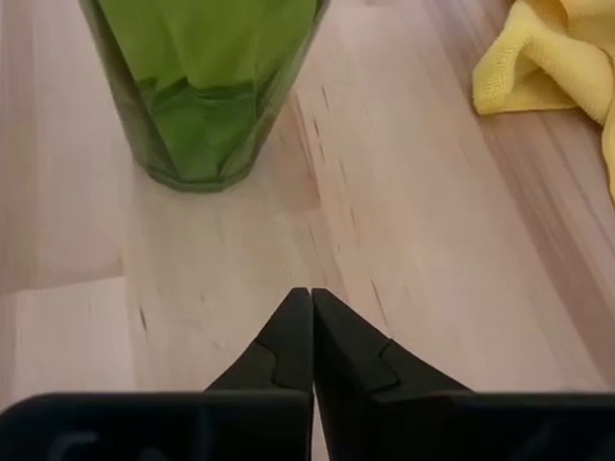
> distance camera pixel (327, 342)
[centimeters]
I'd say 8.0 cm.
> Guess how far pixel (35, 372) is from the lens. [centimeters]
Somewhere near 14.2 cm.
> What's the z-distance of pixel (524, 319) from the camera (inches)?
8.2 in, roughly.
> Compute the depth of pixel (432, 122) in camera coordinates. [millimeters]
It's about 245 mm away.
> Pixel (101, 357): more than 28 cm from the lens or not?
nope
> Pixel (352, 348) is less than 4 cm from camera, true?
nope
